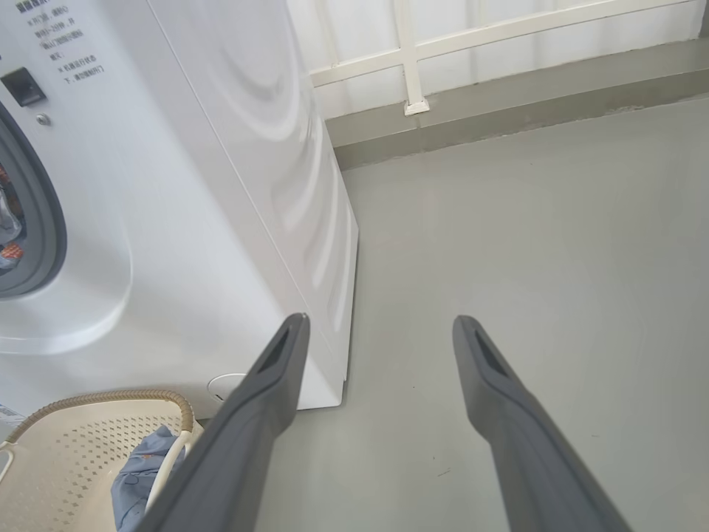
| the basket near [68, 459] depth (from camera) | 0.50 metres |
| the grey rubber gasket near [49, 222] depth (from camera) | 0.32 metres |
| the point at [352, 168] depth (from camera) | 1.06 metres |
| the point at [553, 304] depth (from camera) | 0.53 metres |
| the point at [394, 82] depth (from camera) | 1.06 metres |
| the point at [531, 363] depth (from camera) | 0.48 metres |
